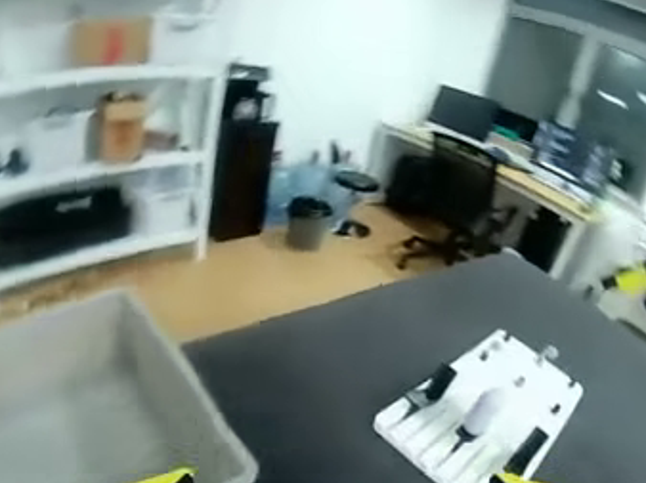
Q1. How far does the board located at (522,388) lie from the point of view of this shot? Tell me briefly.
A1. The depth is 1.4 ft.

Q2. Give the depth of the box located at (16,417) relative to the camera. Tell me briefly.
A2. Estimated at 0.9 ft.

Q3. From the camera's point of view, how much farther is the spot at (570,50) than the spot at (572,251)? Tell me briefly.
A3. Around 1.6 ft deeper.

